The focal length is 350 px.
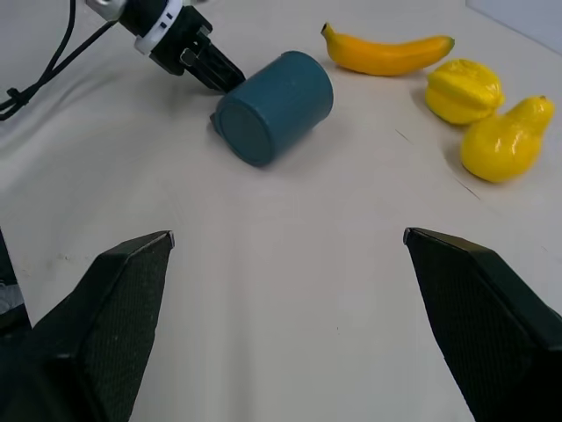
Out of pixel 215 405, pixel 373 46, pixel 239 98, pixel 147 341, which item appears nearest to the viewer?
pixel 147 341

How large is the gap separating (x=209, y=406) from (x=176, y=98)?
31.9 centimetres

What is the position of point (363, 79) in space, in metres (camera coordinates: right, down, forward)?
(0.117, -0.172, 0.456)

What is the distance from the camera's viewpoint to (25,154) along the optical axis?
34.0 centimetres

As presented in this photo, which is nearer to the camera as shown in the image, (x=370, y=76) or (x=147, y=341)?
(x=147, y=341)

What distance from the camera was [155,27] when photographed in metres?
0.310

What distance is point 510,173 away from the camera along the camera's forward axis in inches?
13.63

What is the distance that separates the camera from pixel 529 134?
0.332m

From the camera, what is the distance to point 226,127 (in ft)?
1.126

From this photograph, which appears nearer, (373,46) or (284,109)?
(284,109)

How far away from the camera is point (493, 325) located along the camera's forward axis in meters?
0.064

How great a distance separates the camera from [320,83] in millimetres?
331

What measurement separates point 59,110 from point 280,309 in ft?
1.061

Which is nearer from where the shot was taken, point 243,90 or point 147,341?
point 147,341

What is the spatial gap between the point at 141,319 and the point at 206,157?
0.293 m

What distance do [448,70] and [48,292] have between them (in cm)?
46.3

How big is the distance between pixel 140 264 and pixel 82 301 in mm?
19

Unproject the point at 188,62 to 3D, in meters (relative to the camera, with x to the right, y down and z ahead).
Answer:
(-0.084, -0.142, 0.334)

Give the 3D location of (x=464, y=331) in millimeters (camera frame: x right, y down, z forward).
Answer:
(40, 26, 72)

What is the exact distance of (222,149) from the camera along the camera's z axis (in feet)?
1.201

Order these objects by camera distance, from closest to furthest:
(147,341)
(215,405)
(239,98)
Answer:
(147,341) → (215,405) → (239,98)

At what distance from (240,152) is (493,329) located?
30.8 centimetres

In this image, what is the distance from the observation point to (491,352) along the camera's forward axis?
6.5cm
